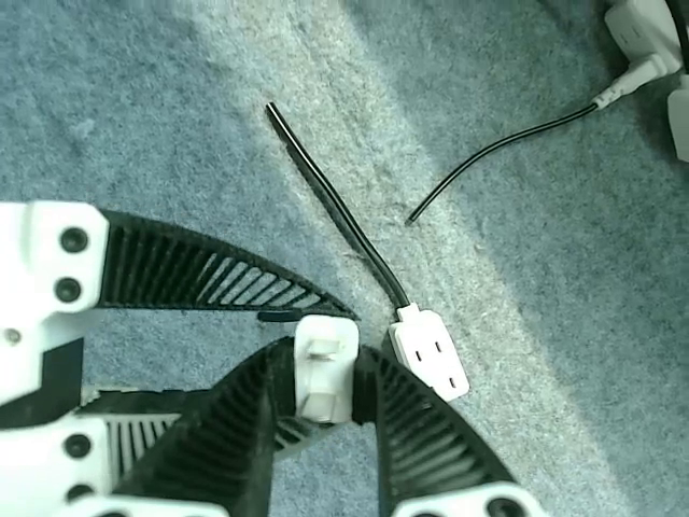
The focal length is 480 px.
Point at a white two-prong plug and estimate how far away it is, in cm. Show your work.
Location: (323, 377)
Edge pixels: (294, 369), (353, 369)
Apparent span = 353 − 294 = 59 px
Physical span ≈ 1.3 cm
Distance = focal length × physical span ÷ apparent span = 480 × 1.3 ÷ 59 = 10.6 cm
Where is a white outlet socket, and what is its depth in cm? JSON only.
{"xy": [431, 354], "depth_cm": 26.0}
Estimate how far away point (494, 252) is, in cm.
28.1
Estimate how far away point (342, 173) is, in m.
0.26
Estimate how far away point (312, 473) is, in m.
0.28
